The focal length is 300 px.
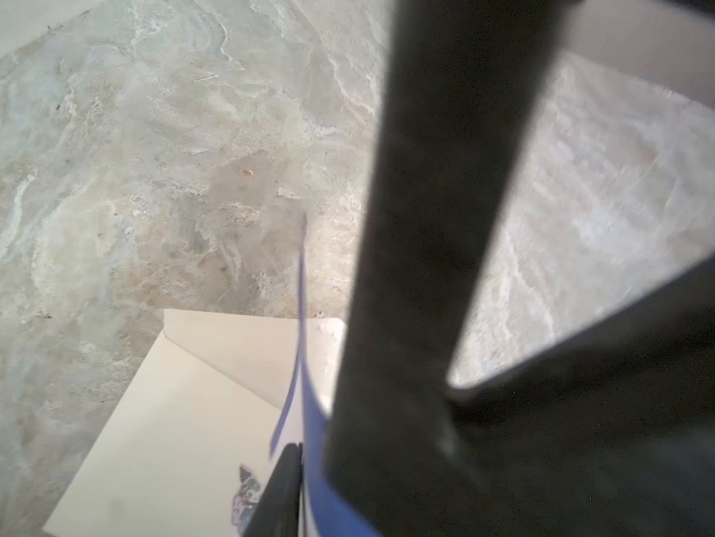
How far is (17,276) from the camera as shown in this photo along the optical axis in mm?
187

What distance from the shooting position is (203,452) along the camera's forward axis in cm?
15.9

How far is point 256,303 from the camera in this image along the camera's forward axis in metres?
0.201

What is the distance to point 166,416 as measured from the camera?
0.164 meters

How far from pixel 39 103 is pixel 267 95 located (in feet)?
0.718

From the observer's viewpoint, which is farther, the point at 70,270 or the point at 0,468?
the point at 70,270

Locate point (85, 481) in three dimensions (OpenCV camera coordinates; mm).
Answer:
(-154, 112, 144)

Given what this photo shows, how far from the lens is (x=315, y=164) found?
265 mm

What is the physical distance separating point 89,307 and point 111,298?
0.049ft

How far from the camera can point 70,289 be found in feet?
0.619

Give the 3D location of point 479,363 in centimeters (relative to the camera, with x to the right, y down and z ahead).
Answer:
(7.9, 5.9, 20.8)

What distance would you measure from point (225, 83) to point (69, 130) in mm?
149

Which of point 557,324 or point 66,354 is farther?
point 557,324

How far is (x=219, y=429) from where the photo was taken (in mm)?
165

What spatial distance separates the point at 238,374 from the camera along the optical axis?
0.588 ft

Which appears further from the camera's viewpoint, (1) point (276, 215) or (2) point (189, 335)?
(1) point (276, 215)

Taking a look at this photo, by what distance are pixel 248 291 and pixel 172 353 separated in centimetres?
6.1
